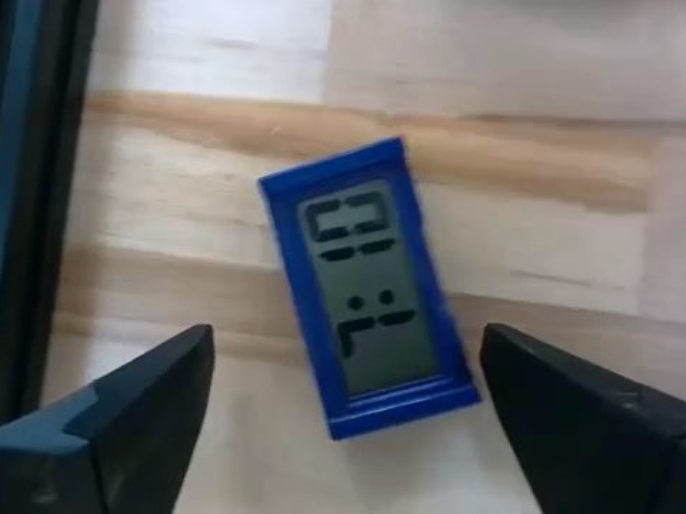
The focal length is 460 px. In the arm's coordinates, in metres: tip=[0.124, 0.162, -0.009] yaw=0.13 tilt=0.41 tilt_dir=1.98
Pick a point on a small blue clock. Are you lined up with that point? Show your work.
Small blue clock: at (369, 306)
Going straight down, the gripper lands at: (351, 341)
Gap right in the image ≈ 0.004 m
Gap up in the image ≈ 0.009 m
Image right, in the arm's axes = (cos(yaw), sin(yaw)) = (cos(0.13), sin(0.13)) = (0.992, 0.130)
Image up, in the arm's axes = (-sin(yaw), cos(yaw)) = (-0.130, 0.992)
Move = gap right × image right + gap up × image up = 0.004 × (0.992, 0.130) + 0.009 × (-0.130, 0.992) = (0.003, 0.009) m
New position = tip + move = (0.124, 0.162) + (0.003, 0.009) = (0.127, 0.171) m
Length of the move = √(0.003² + 0.009²) = 0.009 m
Lined up (within 0.02 m)? 0.009 < 0.02, so yes
